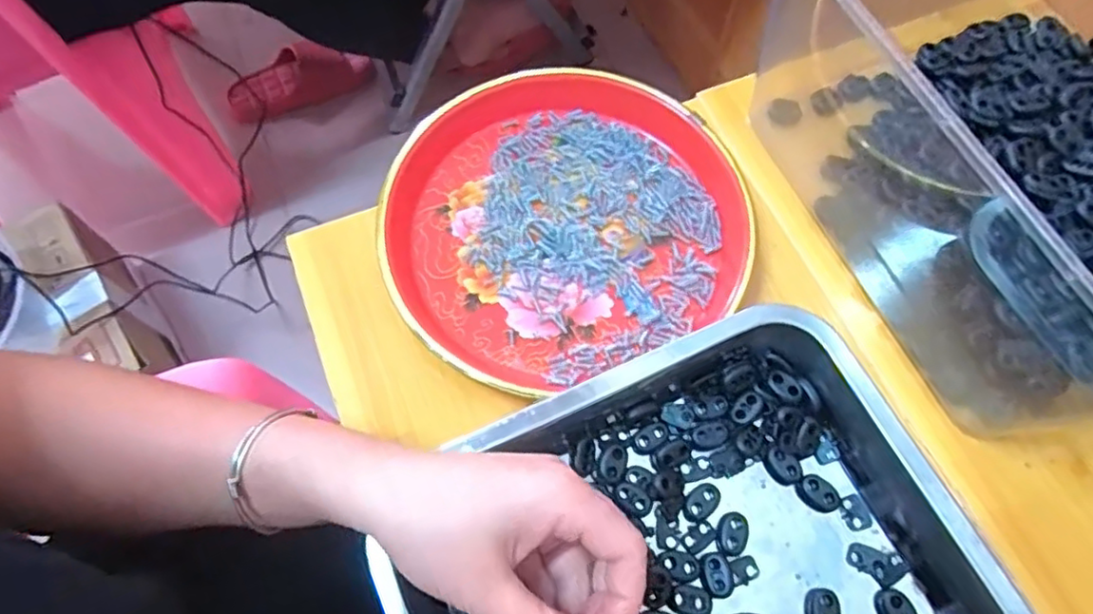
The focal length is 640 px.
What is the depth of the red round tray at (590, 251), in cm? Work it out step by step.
Edge pixels: (377, 232), (755, 232)
Physical span ≈ 22.7 cm
Span in the image = 755 − 377 = 378 px
Depth = focal length × physical span ÷ span in the image = 640 × 22.7 ÷ 378 = 38.4 cm
